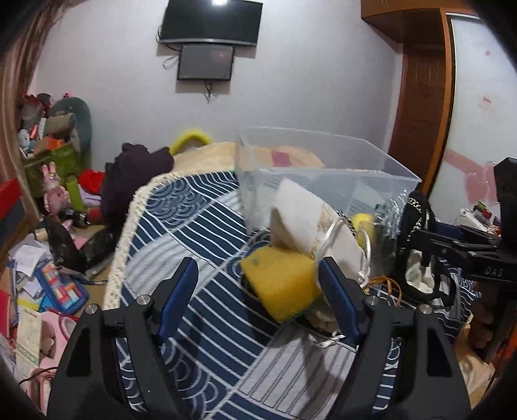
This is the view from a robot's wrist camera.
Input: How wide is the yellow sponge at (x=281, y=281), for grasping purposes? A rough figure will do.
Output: Roughly 41 millimeters.
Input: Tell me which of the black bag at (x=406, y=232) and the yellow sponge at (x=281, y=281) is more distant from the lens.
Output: The black bag.
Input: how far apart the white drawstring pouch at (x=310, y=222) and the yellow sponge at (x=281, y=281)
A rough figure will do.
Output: Roughly 44 millimeters.
